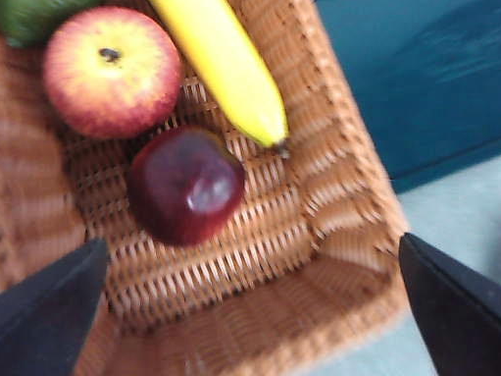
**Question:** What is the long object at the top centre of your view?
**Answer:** A yellow banana.

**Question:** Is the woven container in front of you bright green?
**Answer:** No, it's brown.

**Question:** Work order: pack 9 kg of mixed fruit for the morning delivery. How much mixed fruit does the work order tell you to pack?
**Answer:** The work order says to pack 9 kg of mixed fruit.

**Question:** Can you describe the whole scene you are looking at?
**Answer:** A brown woven basket holds a yellow banana, a red and yellow fruit, a shiny dark red fruit and part of something dark green at the top left corner. Two dark gripper fingers show at the lower left and right edges. Outside the basket there is a dark teal object and a pale surface.

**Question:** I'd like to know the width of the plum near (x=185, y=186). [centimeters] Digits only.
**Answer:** 6

